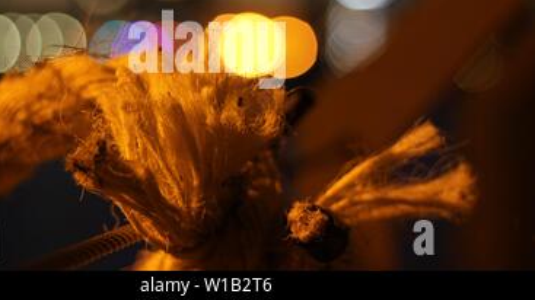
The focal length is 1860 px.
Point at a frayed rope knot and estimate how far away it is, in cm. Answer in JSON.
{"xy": [384, 194], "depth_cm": 88.8}
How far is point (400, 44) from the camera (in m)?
1.01
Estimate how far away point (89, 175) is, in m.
0.85
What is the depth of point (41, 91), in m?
0.90
